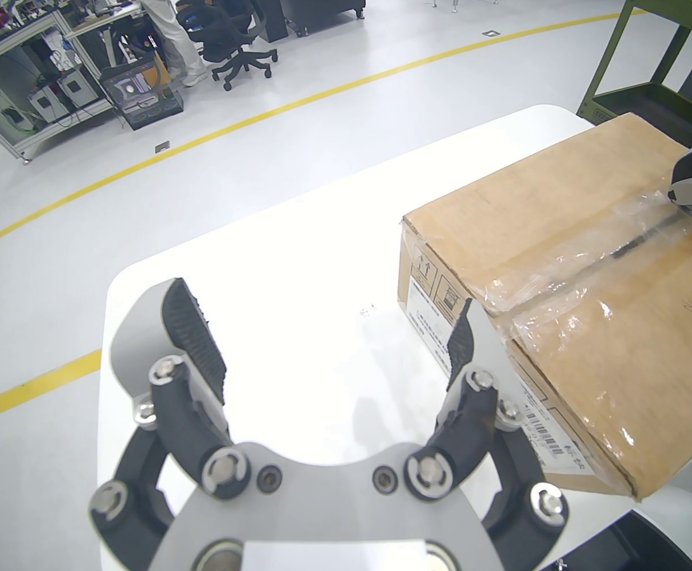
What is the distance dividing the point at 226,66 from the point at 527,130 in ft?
9.039

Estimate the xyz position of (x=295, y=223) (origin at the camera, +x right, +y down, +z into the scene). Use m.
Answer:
(-0.092, -0.115, 0.498)

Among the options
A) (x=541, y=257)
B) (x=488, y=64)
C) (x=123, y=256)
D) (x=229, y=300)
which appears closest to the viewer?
(x=541, y=257)

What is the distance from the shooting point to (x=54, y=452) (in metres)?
0.880

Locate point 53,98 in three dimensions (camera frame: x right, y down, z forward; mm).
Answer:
(-2500, -1615, 1961)

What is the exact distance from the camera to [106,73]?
1818 millimetres

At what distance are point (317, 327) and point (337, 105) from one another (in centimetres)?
201.1

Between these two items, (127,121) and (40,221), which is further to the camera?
(127,121)

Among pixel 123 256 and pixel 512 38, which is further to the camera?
pixel 512 38

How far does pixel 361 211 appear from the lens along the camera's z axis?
1.619 ft

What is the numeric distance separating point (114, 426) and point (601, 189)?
2.045 feet

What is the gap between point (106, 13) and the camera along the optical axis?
69.92 inches

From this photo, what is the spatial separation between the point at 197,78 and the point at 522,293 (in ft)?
11.022

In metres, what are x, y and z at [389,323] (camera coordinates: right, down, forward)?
(0.059, 0.053, 0.378)

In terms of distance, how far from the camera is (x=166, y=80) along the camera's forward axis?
202.3 cm

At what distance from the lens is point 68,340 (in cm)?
111.7

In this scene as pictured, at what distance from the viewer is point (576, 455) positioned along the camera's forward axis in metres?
0.171

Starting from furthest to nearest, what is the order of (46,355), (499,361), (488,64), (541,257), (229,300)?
(488,64), (46,355), (229,300), (541,257), (499,361)

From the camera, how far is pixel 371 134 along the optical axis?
5.466ft

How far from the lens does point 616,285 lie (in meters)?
0.198

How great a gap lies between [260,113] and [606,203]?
2281 millimetres

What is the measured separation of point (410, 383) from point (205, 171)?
6.055 ft

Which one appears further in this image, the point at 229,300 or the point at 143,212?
the point at 143,212
